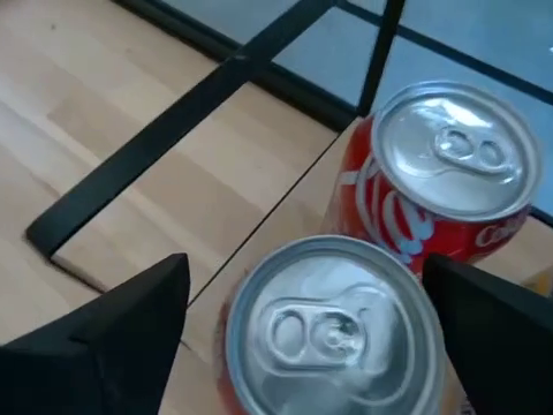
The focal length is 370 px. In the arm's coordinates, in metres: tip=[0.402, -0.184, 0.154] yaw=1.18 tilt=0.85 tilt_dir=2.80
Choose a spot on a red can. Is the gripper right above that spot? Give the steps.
Red can: pixel (445, 173)
Going straight down, the gripper lands at: (308, 272)
Offset right in the picture: about 0.045 m
Offset up in the picture: about 0.030 m
Picture right, in the arm's axes = (cos(yaw), sin(yaw)) = (cos(1.18), sin(1.18)) = (0.381, 0.925)
Picture up, in the arm's axes = (-sin(yaw), cos(yaw)) = (-0.925, 0.381)
Move = offset right * picture right + offset up * picture up = 0.045 * (0.381, 0.925) + 0.030 * (-0.925, 0.381) = (-0.011, 0.053) m
Goal = tip + move = (0.402, -0.184) + (-0.011, 0.053) = (0.391, -0.131) m
Distance to move = sqrt((-0.011)^2 + 0.053^2) = 0.054 m
Lined up (within 0.02 m)? 0.054 >= 0.02, so no
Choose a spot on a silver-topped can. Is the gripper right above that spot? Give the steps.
Silver-topped can: pixel (335, 329)
Going straight down, the gripper lands at: (308, 272)
Offset right in the picture: about 0.007 m
Offset up in the picture: about -0.017 m
Picture right, in the arm's axes = (cos(yaw), sin(yaw)) = (cos(1.18), sin(1.18)) = (0.381, 0.925)
Picture up, in the arm's axes = (-sin(yaw), cos(yaw)) = (-0.925, 0.381)
Move = offset right * picture right + offset up * picture up = 0.007 * (0.381, 0.925) + (-0.017) * (-0.925, 0.381) = (0.018, 0.000) m
Goal = tip + move = (0.402, -0.184) + (0.018, 0.000) = (0.420, -0.184) m
Distance to move = sqrt(0.018^2 + 0.000^2) = 0.018 m
Lined up (within 0.02 m)? 0.018 < 0.02, so yes
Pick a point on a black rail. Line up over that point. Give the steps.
Black rail: pixel (134, 150)
Going straight down, the gripper lands at: (308, 272)
Offset right in the picture: about -0.049 m
Offset up in the picture: about 0.030 m
Picture right, in the arm's axes = (cos(yaw), sin(yaw)) = (cos(1.18), sin(1.18)) = (0.381, 0.925)
Picture up, in the arm's axes = (-sin(yaw), cos(yaw)) = (-0.925, 0.381)
Move = offset right * picture right + offset up * picture up = -0.049 * (0.381, 0.925) + 0.030 * (-0.925, 0.381) = (-0.046, -0.034) m
Goal = tip + move = (0.402, -0.184) + (-0.046, -0.034) = (0.356, -0.218) m
Distance to move = sqrt((-0.046)^2 + (-0.034)^2) = 0.057 m
Lined up already (within 0.02 m)? 0.057 >= 0.02, so no
